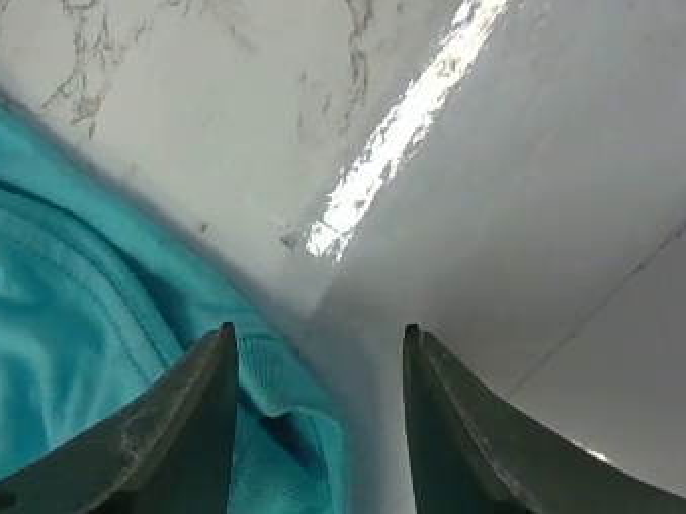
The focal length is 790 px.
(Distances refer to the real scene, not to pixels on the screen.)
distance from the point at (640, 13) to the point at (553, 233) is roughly 4 cm
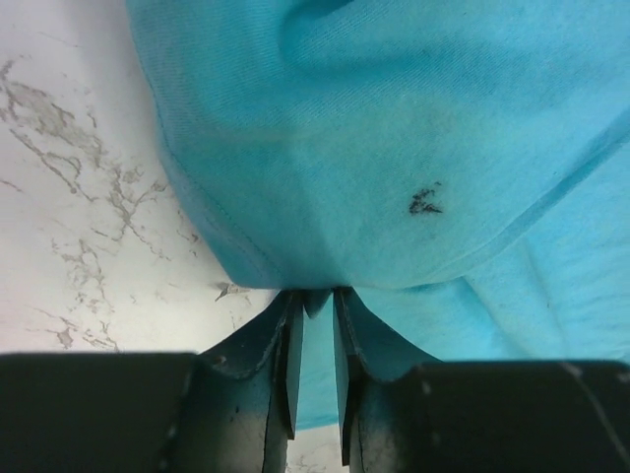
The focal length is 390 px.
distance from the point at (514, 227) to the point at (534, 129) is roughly 4 cm
